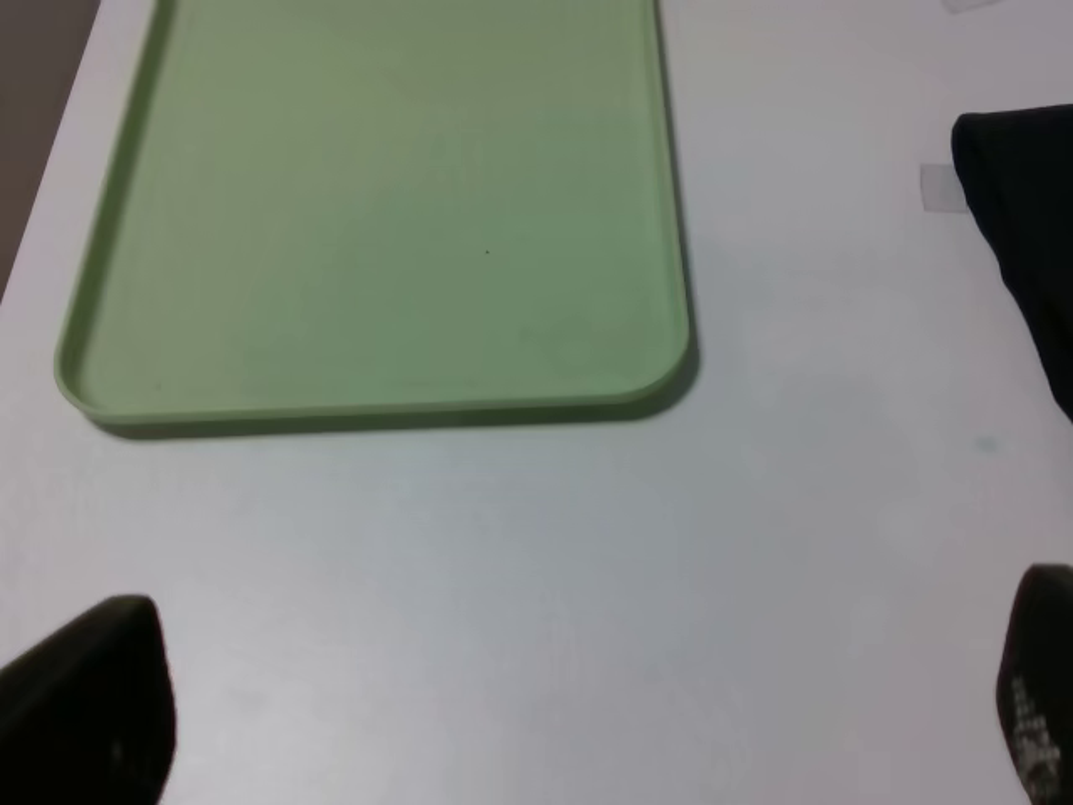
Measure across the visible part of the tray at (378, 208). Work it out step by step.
Physical size: about 25.5 cm
Opposite edges: (98, 216), (674, 203)
Apparent size = sqrt((674 - 98)^2 + (216 - 203)^2) = 576 px
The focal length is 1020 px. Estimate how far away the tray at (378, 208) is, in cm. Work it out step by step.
Distance from the camera = focal length * physical size / apparent size = 1020 * 25.5 / 576 = 45.2 cm
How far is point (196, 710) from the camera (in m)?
0.341
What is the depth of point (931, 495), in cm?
36.8
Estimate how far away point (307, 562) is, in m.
0.368
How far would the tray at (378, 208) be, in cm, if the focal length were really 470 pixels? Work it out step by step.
Distance from the camera = focal length * physical size / apparent size = 470 * 25.5 / 576 = 20.8 cm
